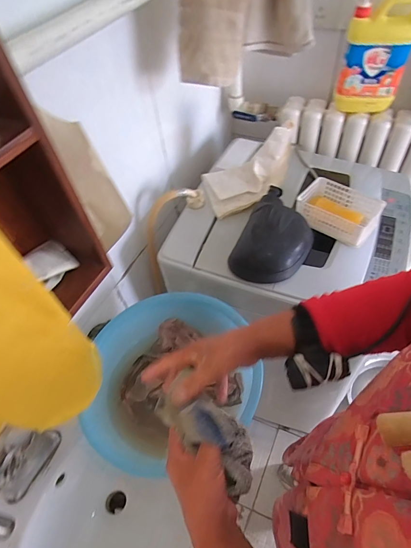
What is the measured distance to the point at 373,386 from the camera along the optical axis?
0.30m

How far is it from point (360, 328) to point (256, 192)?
1.638 ft

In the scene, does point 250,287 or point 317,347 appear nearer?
point 317,347

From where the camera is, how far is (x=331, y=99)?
38.33 inches

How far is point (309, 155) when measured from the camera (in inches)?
37.03

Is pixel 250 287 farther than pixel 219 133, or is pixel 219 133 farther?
pixel 219 133

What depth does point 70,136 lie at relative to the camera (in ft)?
1.55

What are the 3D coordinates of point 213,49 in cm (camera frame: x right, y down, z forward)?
(1.6, -37.7, 59.9)

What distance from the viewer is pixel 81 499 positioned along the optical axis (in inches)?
24.31

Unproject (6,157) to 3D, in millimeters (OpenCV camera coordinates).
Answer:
(-205, -119, 369)

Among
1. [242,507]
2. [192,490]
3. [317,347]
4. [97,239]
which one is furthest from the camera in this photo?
[242,507]

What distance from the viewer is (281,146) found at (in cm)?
74.3

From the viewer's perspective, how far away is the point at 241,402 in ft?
1.99

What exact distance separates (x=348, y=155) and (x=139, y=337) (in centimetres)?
79.2

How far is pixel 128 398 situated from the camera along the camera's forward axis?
63.7 centimetres

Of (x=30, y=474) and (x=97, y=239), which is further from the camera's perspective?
(x=30, y=474)

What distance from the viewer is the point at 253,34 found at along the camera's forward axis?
2.026 ft

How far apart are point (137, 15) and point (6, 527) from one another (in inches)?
32.59

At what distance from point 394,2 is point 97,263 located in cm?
83.5

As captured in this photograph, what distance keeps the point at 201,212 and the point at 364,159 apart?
0.56 m

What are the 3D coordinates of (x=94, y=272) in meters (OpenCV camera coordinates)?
(-0.179, 0.001, 0.551)

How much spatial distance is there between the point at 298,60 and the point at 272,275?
61.8 centimetres

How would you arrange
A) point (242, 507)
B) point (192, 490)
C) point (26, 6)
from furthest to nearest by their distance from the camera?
point (242, 507) > point (26, 6) > point (192, 490)
